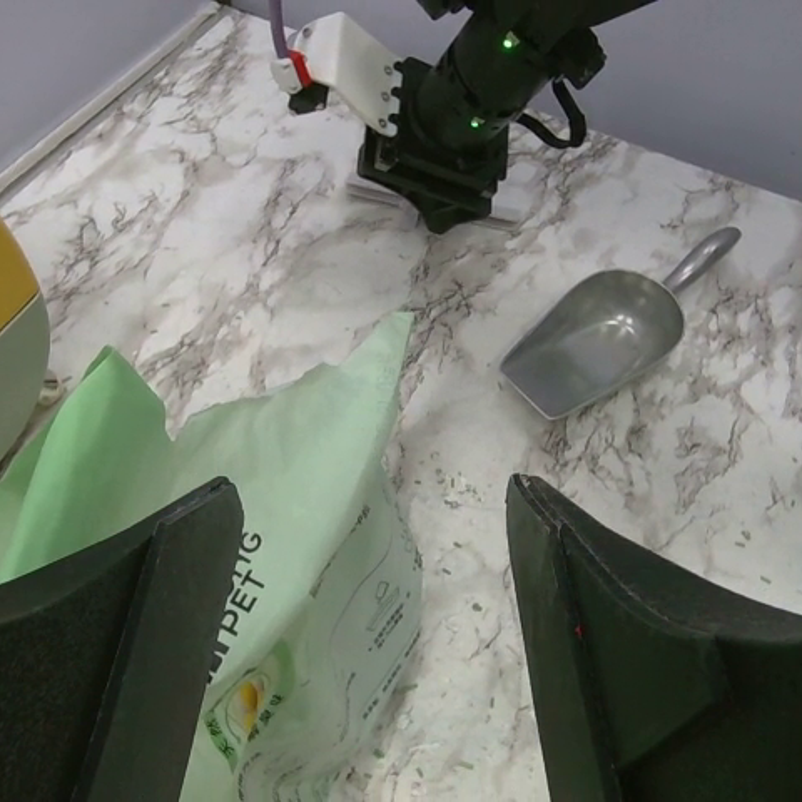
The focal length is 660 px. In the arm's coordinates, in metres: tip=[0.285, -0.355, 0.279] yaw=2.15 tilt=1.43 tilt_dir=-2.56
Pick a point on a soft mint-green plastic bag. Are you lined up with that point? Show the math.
Soft mint-green plastic bag: at (299, 685)
Going straight down, the gripper lands at: (383, 657)
Gap right in the picture: about -0.028 m
Gap up in the picture: about -0.023 m
Picture right, in the arm's axes = (cos(yaw), sin(yaw)) = (cos(2.15), sin(2.15)) = (-0.547, 0.837)
Picture up, in the arm's axes = (-sin(yaw), cos(yaw)) = (-0.837, -0.547)
Move = gap right * picture right + gap up * picture up = -0.028 * (-0.547, 0.837) + (-0.023) * (-0.837, -0.547) = (0.035, -0.011) m
Target = tip + move = (0.285, -0.355) + (0.035, -0.011) = (0.320, -0.366) m
Distance to move = sqrt(0.035^2 + (-0.011)^2) = 0.037 m
Lined up (within 0.02 m)? 0.037 >= 0.02, so no
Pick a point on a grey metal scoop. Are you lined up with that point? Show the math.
Grey metal scoop: at (615, 324)
Going straight down, the gripper lands at: (383, 657)
Gap right in the picture: about 0.172 m
Gap up in the picture: about 0.256 m
Picture right, in the arm's axes = (cos(yaw), sin(yaw)) = (cos(2.15), sin(2.15)) = (-0.547, 0.837)
Picture up, in the arm's axes = (-sin(yaw), cos(yaw)) = (-0.837, -0.547)
Move = gap right * picture right + gap up * picture up = 0.172 * (-0.547, 0.837) + 0.256 * (-0.837, -0.547) = (-0.308, 0.004) m
Target = tip + move = (0.285, -0.355) + (-0.308, 0.004) = (-0.023, -0.351) m
Distance to move = sqrt((-0.308)^2 + 0.004^2) = 0.308 m
Lined up (within 0.02 m)? 0.308 >= 0.02, so no
